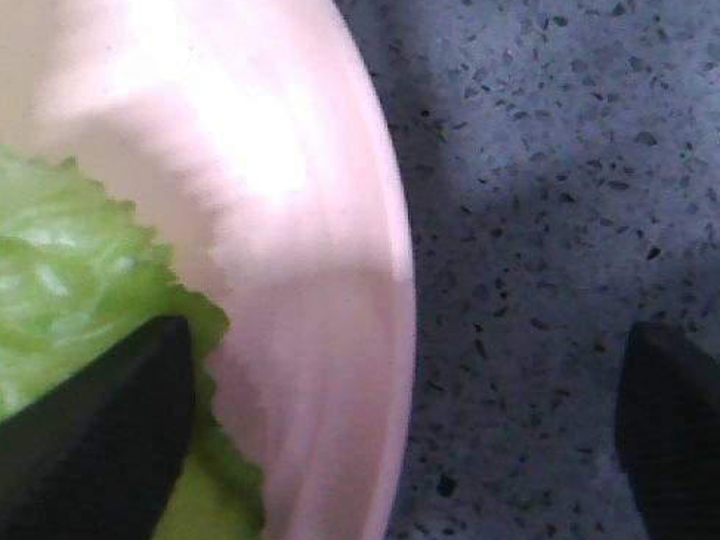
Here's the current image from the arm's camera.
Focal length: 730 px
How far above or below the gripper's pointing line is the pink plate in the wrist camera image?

up by 0.050 meters

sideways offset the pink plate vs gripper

left by 0.046 meters

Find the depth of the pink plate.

0.132 meters

